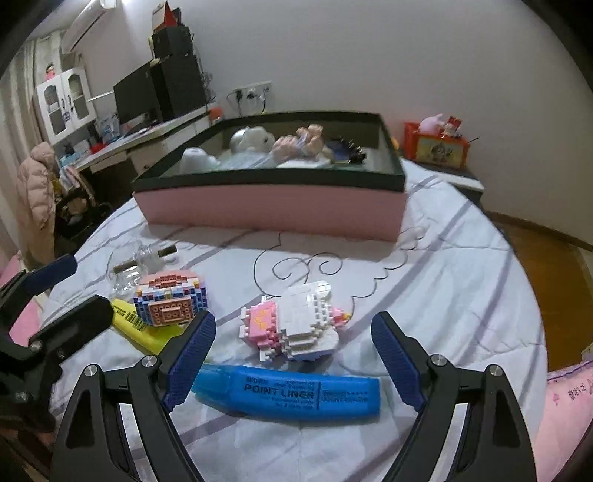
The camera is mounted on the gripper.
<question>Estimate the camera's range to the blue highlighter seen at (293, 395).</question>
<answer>9 cm.</answer>
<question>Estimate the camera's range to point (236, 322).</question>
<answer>14 cm.</answer>
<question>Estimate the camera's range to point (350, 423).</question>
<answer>9 cm.</answer>
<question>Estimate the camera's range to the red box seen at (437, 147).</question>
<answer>83 cm.</answer>
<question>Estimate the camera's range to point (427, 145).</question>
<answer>85 cm.</answer>
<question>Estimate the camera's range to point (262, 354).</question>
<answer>11 cm.</answer>
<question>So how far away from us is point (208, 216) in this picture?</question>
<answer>21 cm.</answer>
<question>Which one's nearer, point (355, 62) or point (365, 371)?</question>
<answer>Point (365, 371).</answer>
